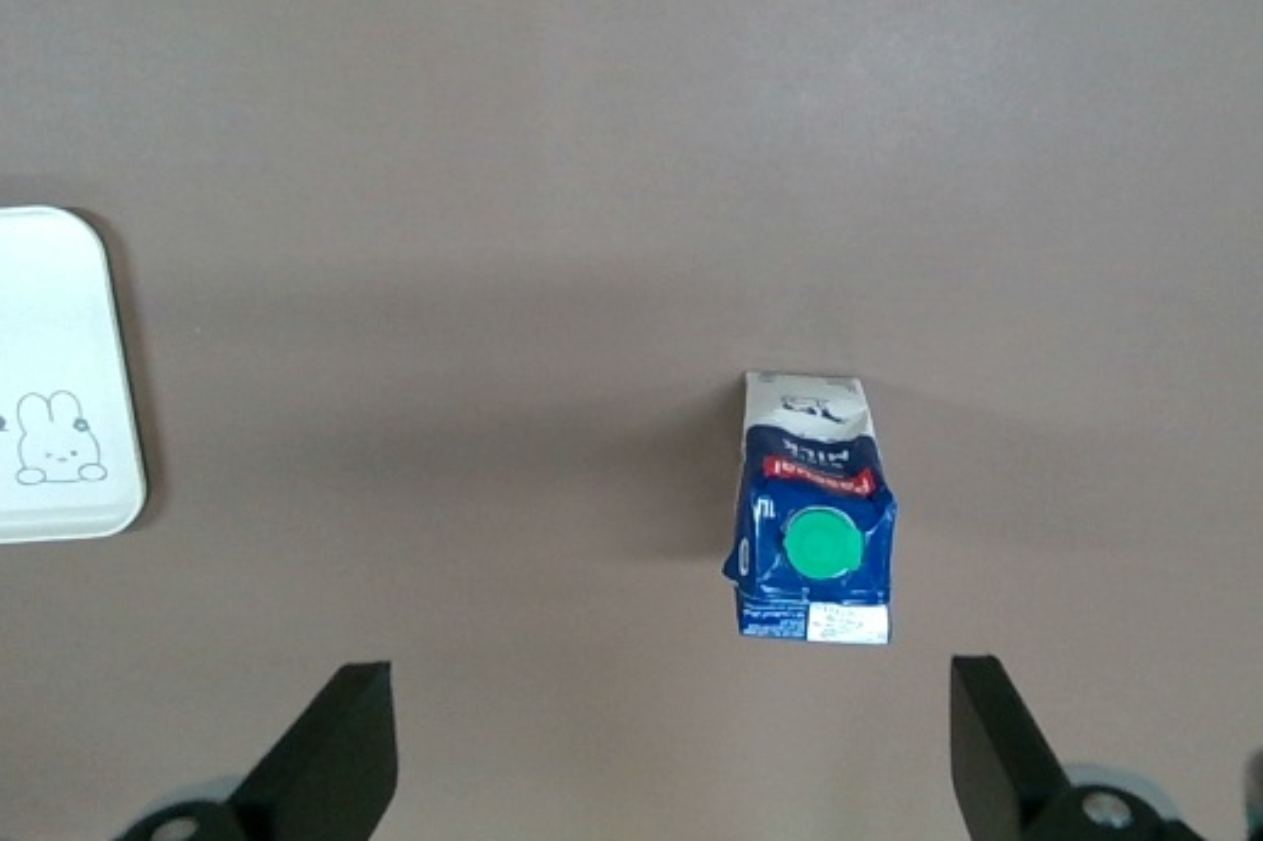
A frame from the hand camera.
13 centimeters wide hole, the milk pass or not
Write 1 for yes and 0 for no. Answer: 1
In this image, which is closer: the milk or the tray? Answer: the milk
